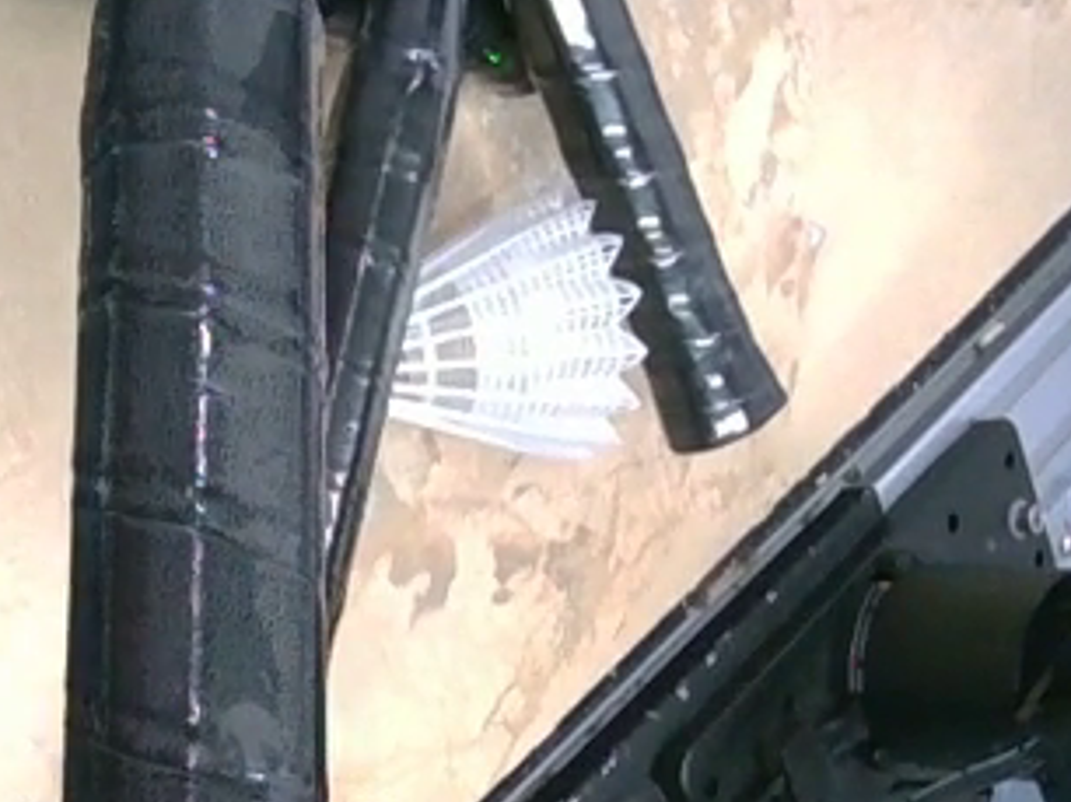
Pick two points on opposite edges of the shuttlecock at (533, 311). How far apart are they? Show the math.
Real span ≈ 5.6 cm
Endpoints: (502, 444), (561, 196)
Span in the image = sqrt((561 - 502)^2 + (444 - 196)^2) = 255 px
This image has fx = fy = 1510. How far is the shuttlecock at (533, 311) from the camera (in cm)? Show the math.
Distance from the camera = focal length * real span / span in the image = 1510 * 5.6 / 255 = 33.2 cm
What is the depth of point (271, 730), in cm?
13.2
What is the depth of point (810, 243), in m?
0.457
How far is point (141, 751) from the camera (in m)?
0.130
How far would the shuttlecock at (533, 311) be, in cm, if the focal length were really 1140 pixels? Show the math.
Distance from the camera = focal length * real span / span in the image = 1140 * 5.6 / 255 = 25.0 cm
